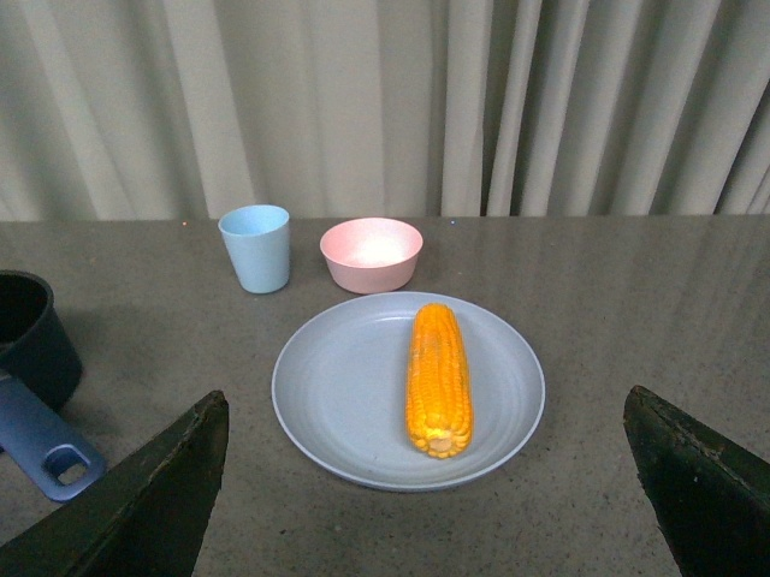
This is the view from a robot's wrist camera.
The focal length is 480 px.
With the camera turning rightward, would whatever is at the centre of the current view leave the shot earlier or later than the cup? Later.
If the corn were pulled directly toward the cup, would it move to the left or right in the image? Left.
Suppose the corn were placed in the cup's spot. Would it appear smaller in the camera image than it does now? Yes.
